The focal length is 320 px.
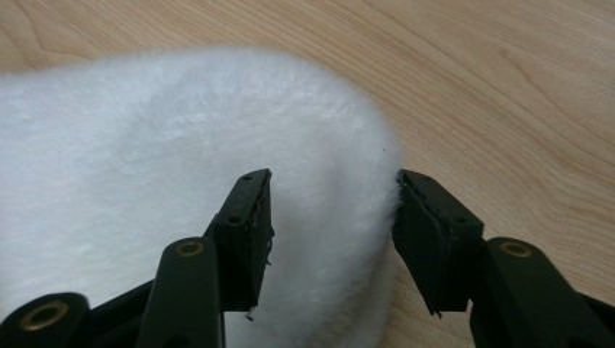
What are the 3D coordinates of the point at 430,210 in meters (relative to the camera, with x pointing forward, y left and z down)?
(0.076, -0.030, 0.009)

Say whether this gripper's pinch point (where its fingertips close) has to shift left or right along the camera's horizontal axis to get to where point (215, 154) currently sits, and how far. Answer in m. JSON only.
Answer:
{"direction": "left", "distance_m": 0.044}

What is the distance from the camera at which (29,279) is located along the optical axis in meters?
0.125

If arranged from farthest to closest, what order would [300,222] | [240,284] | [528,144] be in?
1. [528,144]
2. [300,222]
3. [240,284]

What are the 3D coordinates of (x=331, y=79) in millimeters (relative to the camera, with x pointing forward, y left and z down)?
(138, -11, -42)

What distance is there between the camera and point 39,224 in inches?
5.21

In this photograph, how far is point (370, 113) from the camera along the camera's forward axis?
128 millimetres

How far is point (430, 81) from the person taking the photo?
0.450 feet

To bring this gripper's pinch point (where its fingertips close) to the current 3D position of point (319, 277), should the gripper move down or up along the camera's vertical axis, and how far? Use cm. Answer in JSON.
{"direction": "down", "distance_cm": 3.2}

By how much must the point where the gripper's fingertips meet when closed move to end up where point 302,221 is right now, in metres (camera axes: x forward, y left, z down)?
(-0.003, 0.010, 0.010)

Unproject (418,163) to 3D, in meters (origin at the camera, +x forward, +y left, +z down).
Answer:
(0.131, -0.046, -0.004)

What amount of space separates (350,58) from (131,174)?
0.109m

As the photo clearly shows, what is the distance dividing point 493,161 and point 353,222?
2.82 inches

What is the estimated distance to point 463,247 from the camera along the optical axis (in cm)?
6.6

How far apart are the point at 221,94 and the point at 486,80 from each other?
0.372ft

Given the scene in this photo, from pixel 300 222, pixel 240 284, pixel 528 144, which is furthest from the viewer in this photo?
pixel 528 144

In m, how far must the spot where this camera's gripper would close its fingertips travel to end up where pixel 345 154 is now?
0.014

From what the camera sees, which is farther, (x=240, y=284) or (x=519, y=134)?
(x=519, y=134)

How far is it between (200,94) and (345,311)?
0.104 m

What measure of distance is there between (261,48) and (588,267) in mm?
161

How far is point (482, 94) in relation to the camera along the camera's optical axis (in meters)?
0.135

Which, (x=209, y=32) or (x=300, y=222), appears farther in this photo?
(x=209, y=32)

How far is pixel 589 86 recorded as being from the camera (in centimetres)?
13.2

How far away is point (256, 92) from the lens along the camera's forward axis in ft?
0.407

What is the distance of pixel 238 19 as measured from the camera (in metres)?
0.149

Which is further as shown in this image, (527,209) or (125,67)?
(125,67)

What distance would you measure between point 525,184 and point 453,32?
7.3 centimetres
